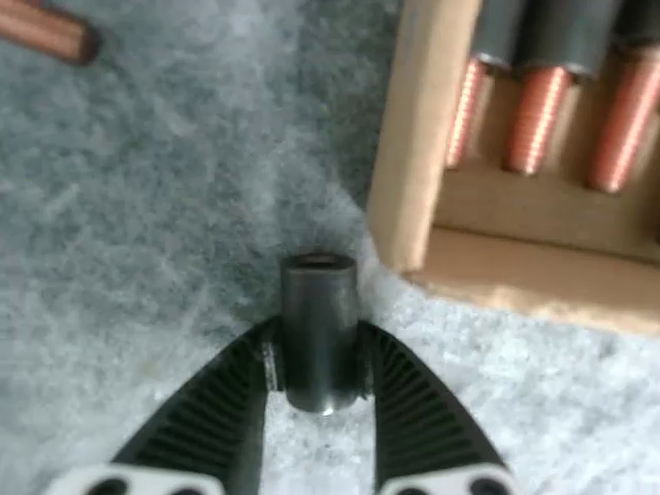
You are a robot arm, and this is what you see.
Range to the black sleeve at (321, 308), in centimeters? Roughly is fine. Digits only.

9

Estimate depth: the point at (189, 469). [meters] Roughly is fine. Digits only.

0.08

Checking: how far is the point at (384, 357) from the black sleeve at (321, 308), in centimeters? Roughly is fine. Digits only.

2

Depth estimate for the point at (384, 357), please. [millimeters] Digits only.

100

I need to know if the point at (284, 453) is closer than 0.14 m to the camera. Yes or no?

yes

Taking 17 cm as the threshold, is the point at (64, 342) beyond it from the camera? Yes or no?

no

